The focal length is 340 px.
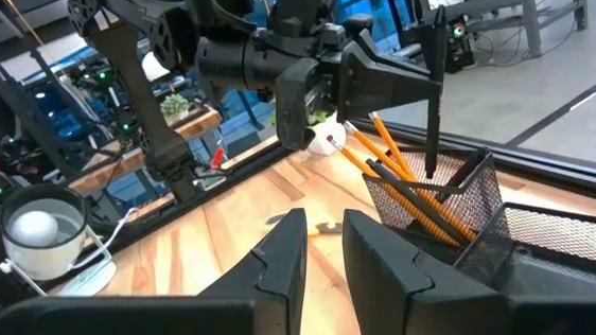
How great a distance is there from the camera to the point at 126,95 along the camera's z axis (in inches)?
23.33

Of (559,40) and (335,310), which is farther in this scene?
(559,40)

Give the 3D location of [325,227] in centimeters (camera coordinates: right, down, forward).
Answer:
(3.6, 7.9, 45.6)

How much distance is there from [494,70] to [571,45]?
54.5 centimetres

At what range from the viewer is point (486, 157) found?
27.3cm

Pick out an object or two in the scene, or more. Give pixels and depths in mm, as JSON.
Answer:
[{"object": "dark pen", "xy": [433, 105], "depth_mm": 266}]

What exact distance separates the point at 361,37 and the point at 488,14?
3502 mm

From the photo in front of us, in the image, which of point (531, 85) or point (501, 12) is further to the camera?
point (501, 12)

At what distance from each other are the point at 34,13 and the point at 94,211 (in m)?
3.204

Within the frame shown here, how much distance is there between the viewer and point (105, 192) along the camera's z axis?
5.114 ft

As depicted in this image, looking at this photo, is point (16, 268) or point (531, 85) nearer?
point (16, 268)

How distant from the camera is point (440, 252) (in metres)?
0.320

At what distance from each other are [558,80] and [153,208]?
2.649 m

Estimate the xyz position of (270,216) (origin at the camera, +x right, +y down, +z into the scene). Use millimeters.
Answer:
(-42, 77, 543)

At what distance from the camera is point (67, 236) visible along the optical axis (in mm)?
525

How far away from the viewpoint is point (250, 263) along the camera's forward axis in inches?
2.75

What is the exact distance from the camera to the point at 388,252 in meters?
0.076

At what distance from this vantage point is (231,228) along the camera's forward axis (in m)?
0.569
